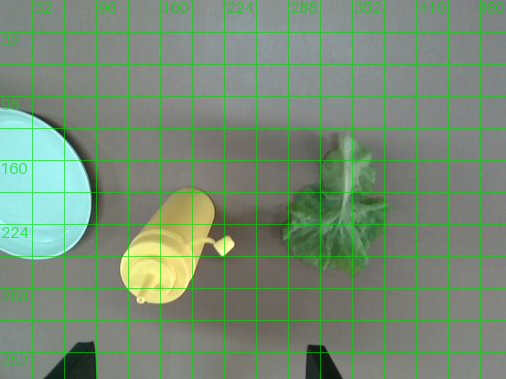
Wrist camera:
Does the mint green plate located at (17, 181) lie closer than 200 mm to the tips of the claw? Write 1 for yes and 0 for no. 0
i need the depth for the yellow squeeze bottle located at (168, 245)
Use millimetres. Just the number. 304
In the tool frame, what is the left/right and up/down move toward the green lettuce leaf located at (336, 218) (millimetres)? 140 to the right, then 35 up
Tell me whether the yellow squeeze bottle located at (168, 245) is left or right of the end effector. left
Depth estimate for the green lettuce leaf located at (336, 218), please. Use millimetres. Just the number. 420
